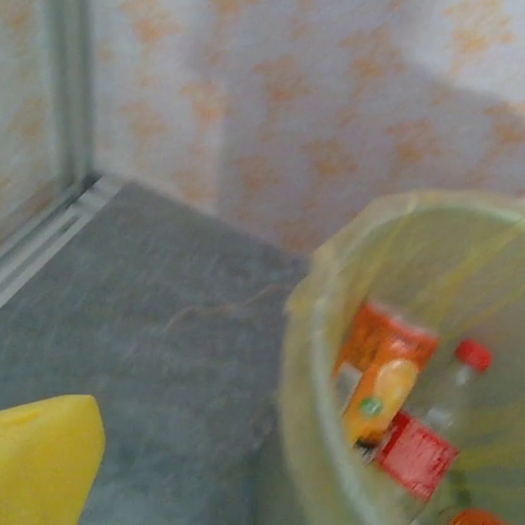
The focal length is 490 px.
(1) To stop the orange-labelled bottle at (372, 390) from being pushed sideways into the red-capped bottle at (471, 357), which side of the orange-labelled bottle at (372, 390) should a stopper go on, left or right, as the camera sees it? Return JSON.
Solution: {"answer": "right"}
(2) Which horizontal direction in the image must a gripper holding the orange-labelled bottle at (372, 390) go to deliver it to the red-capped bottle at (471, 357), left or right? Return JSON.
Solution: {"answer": "right"}
